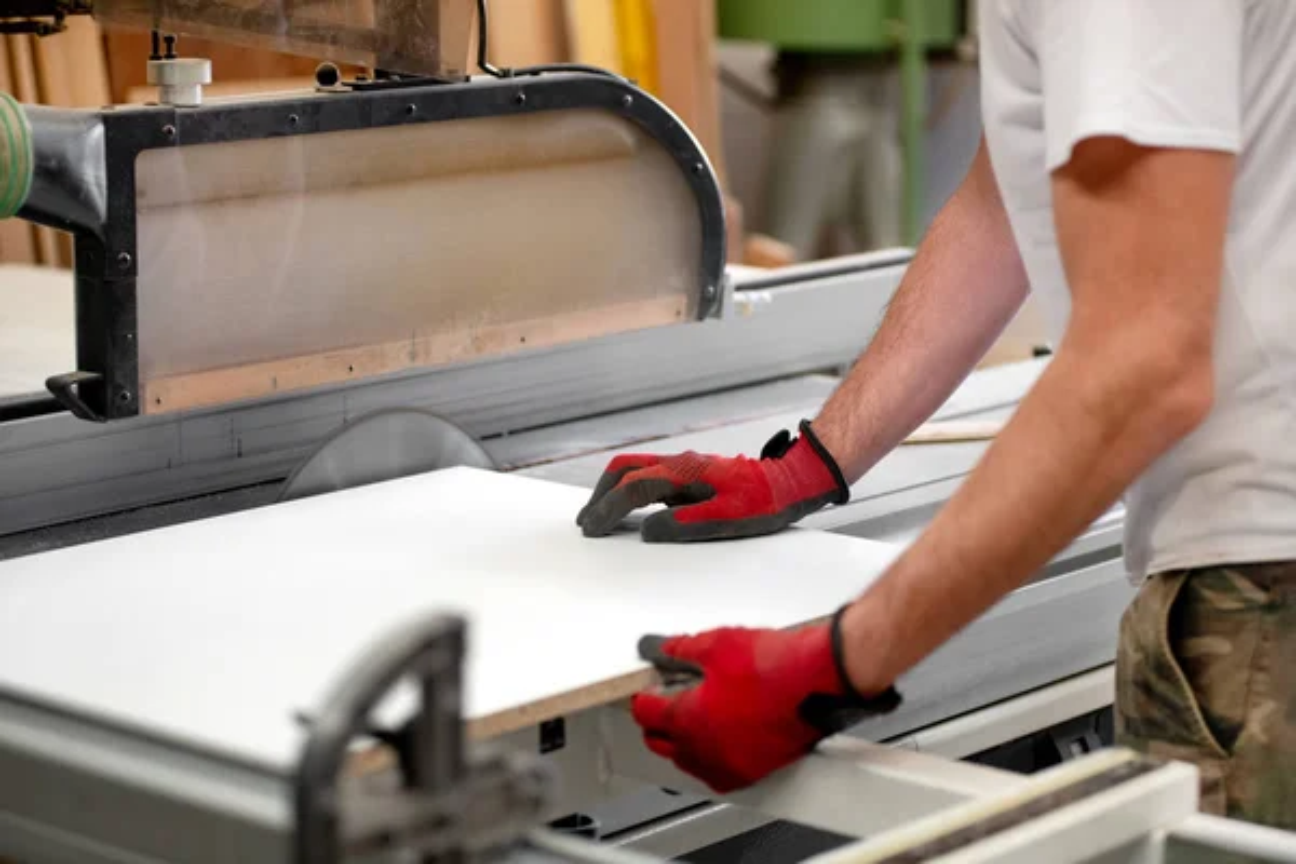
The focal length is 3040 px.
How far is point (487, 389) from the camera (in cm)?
276.0
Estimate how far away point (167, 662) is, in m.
2.033
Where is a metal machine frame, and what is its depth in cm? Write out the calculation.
Position in the image: (301, 119)
Endpoints: (35, 217), (664, 106)
Apparent size = sqrt((664 - 35)^2 + (217 - 106)^2) = 639 px
True size: about 49.5 cm
Depth = focal length * true size / apparent size = 3040 * 49.5 / 639 = 235.5 cm
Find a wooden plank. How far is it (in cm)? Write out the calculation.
Position in the image: (400, 355)
Endpoints: (145, 398), (685, 303)
Apparent size = sqrt((685 - 145)^2 + (398 - 303)^2) = 548 px
True size: about 46.1 cm
Depth = focal length * true size / apparent size = 3040 * 46.1 / 548 = 255.7 cm
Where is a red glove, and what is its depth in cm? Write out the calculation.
Position in the image: (718, 491)
Endpoints: (582, 510), (843, 478)
Apparent size = sqrt((843 - 582)^2 + (510 - 478)^2) = 263 px
True size: about 20.1 cm
Depth = focal length * true size / apparent size = 3040 * 20.1 / 263 = 232.3 cm
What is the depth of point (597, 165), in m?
2.676
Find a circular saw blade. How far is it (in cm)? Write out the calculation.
Position in the image: (385, 452)
Endpoints: (284, 484), (471, 437)
Apparent size = sqrt((471 - 284)^2 + (484 - 437)^2) = 193 px
True size: about 16.3 cm
Depth = focal length * true size / apparent size = 3040 * 16.3 / 193 = 256.7 cm
